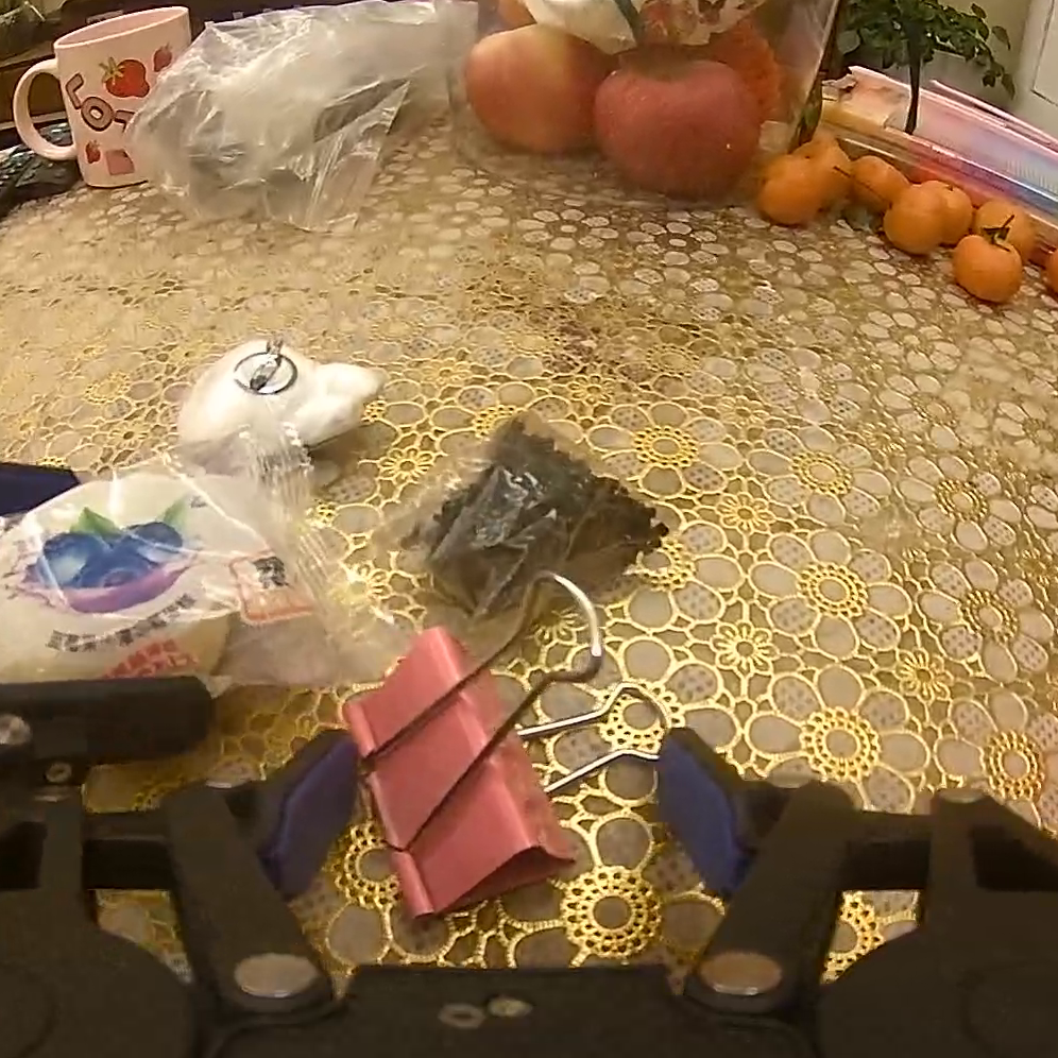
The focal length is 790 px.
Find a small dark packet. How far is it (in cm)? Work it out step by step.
Pixel: (519, 510)
Edges: (453, 600), (594, 472)
Apparent span = sqrt((594 - 453)^2 + (600 - 472)^2) = 190 px
Real span: about 4.6 cm
Depth = focal length * real span / apparent span = 790 * 4.6 / 190 = 19.1 cm
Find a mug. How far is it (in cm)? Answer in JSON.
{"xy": [106, 64], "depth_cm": 31.7}
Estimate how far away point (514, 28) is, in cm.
33.8
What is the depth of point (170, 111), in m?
0.299
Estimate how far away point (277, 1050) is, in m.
0.047
